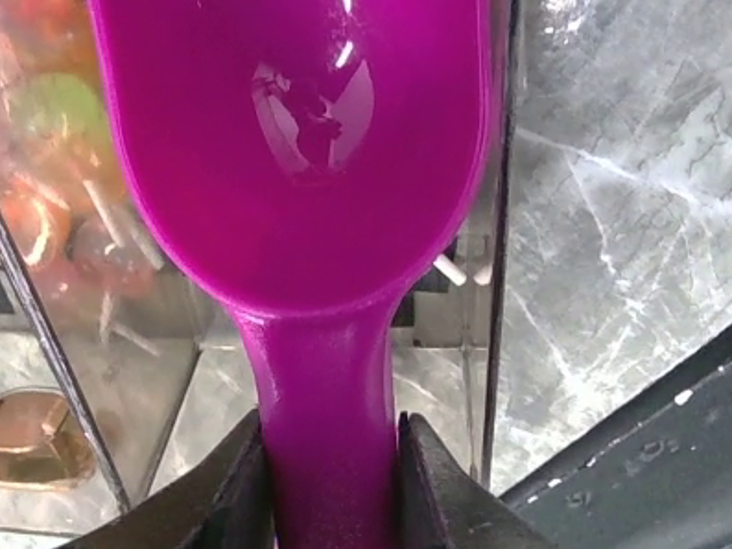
> Teleop check — nudging the hand 5 centimeters forward, would it still be short of the scoop at pixel column 295, row 45?
nope
> Does the extended centerline of the gripper come within 4 centimeters of the scoop at pixel column 295, row 45?
nope
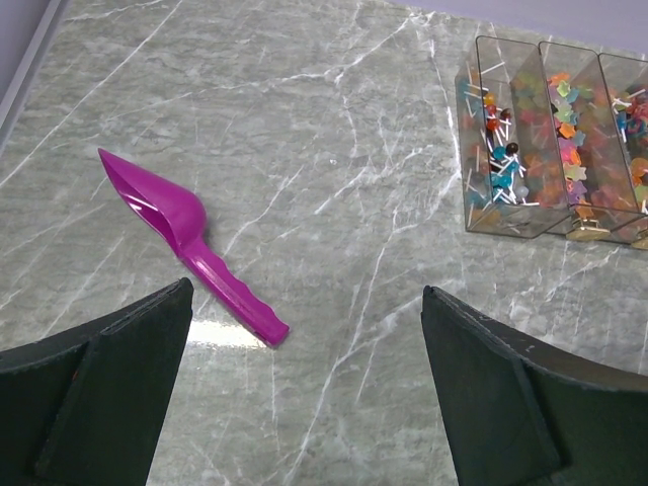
> Teleop check — nudging the hand 6 centimeters forward, would it still be short of the magenta plastic scoop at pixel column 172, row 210?
yep
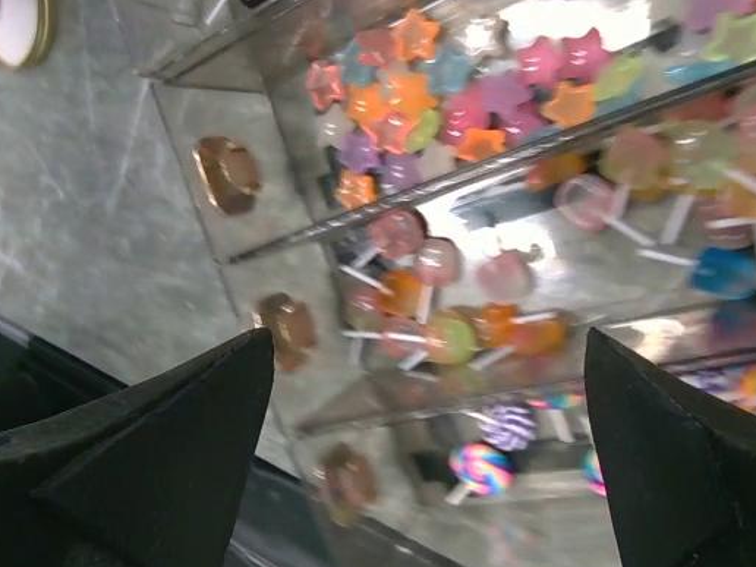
> Teleop check — nudging the hand 10 centimeters forward, would it still be short of the lid?
yep
